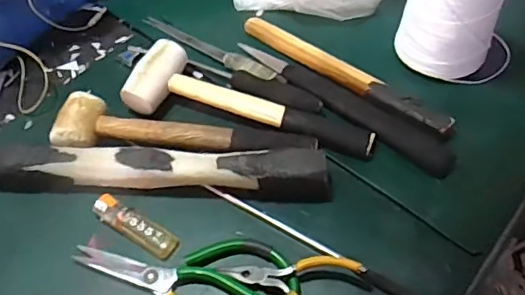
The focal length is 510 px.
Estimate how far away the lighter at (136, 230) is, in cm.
45.5
